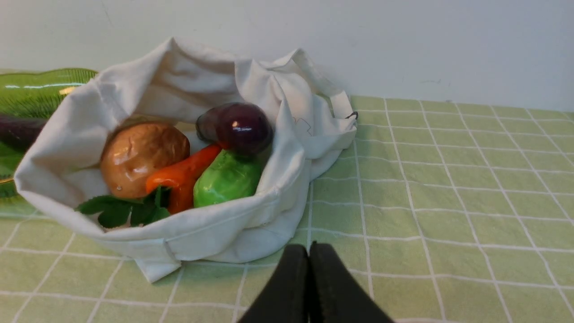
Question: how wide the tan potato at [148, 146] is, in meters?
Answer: ~0.046 m

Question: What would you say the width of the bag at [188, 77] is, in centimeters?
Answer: ~20.1 cm

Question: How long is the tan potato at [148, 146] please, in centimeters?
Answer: ~7.9 cm

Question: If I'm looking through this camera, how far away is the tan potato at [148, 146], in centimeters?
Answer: ~33.6 cm

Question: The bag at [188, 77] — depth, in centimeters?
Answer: ~35.7 cm

